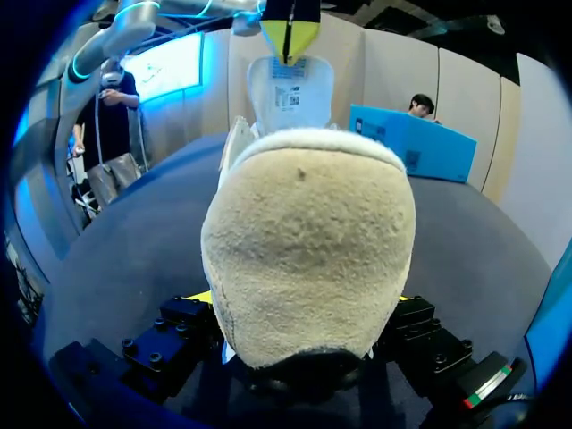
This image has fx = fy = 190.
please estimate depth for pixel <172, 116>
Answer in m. I'd estimate 1.427 metres.
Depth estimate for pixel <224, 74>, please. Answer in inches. Roughly 53.5 inches.
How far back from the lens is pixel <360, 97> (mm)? About 1493 millimetres from the camera.
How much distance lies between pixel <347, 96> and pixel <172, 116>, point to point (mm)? Around 1791 millimetres.
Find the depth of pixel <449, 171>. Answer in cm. 37.6 centimetres.
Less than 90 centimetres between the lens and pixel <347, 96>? no
